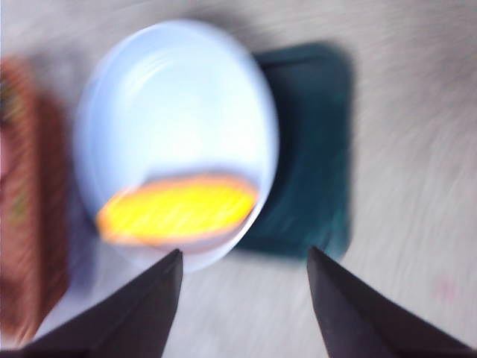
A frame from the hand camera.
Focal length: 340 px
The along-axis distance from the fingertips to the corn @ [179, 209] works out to 0.12 metres.
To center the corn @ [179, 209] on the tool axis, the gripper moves 0.05 metres to the left and 0.04 metres down.
